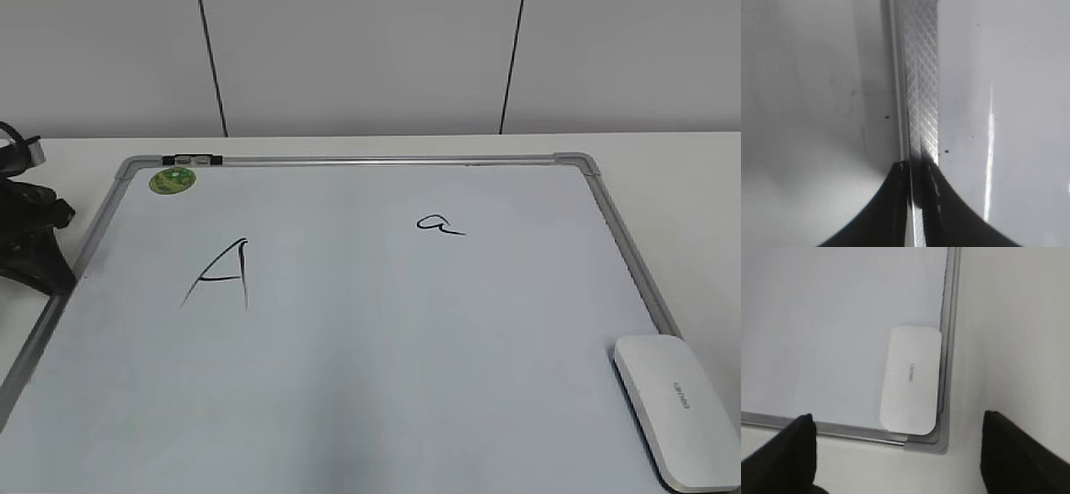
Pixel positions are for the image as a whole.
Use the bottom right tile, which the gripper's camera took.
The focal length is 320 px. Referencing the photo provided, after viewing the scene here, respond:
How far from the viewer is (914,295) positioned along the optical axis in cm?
43.4

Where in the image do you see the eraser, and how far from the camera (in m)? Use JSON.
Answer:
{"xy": [911, 379], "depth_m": 0.369}

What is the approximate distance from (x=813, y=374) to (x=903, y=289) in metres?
0.167

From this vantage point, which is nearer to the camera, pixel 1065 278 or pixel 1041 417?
pixel 1041 417

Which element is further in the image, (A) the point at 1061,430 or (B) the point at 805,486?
(A) the point at 1061,430

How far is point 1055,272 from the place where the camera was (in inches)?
16.97

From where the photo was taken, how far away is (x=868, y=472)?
0.360 meters

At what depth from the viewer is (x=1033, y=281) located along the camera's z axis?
429 mm

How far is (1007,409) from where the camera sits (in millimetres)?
369

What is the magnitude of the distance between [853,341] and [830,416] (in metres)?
0.102

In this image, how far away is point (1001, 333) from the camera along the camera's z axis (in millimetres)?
405

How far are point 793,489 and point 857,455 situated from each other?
0.278 metres

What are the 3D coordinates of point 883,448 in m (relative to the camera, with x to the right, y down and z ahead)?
(-0.026, 0.090, 0.368)

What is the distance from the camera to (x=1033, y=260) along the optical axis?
0.442 meters

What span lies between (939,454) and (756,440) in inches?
8.67

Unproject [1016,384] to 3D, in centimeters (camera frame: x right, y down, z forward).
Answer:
(13.1, 1.6, 37.9)

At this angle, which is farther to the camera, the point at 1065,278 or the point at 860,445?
the point at 1065,278

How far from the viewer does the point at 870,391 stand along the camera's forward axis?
390 millimetres
